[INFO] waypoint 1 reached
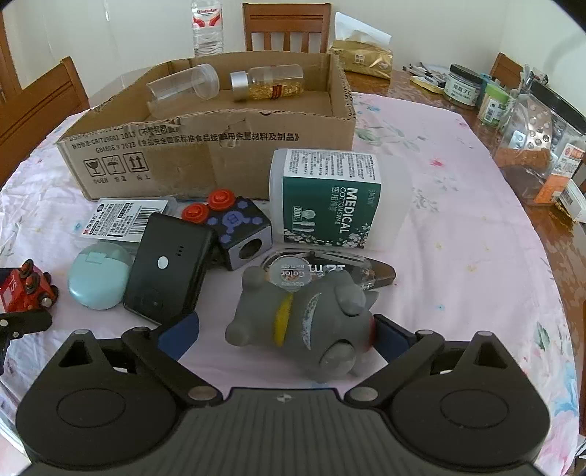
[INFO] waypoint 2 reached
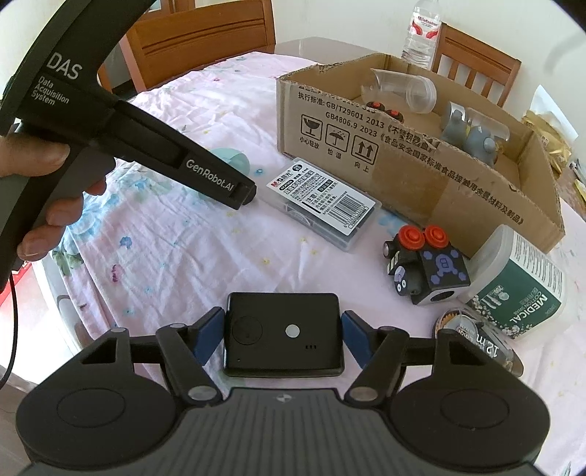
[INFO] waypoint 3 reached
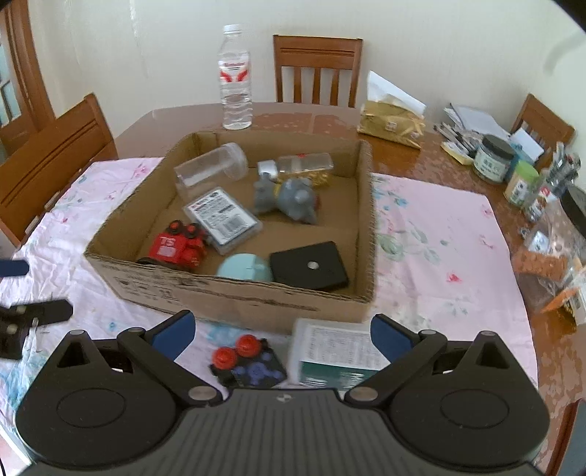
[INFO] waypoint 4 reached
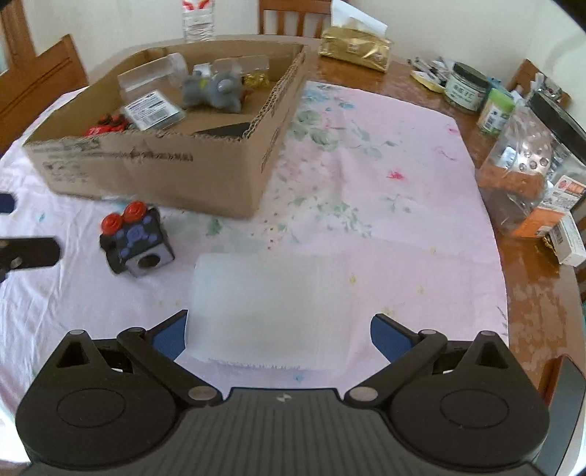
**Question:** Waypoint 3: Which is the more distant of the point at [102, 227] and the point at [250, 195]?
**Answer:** point at [250, 195]

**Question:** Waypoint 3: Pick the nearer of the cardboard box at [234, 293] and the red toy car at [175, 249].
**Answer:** cardboard box

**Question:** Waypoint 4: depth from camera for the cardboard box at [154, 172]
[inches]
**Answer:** 6.8

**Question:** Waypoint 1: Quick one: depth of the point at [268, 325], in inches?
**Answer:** 4.3

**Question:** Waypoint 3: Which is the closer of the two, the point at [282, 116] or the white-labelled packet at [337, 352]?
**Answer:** white-labelled packet at [337, 352]

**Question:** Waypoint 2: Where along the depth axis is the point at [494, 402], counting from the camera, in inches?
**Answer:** 1.7

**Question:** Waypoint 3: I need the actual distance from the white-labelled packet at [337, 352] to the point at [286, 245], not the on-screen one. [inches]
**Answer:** 5.5

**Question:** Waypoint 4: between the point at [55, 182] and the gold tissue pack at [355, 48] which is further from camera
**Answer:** gold tissue pack at [355, 48]

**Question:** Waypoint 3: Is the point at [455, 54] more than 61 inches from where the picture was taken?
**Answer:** no

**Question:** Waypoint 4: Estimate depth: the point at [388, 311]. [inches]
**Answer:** 6.9

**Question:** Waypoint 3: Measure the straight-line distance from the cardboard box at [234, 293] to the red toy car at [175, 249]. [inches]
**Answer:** 3.9

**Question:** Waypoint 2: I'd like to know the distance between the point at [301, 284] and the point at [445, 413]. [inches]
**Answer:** 5.2

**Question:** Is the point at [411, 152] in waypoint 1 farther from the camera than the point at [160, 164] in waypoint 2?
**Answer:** yes

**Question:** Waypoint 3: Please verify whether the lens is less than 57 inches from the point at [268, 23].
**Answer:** yes

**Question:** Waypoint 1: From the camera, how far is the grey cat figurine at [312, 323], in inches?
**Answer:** 4.2

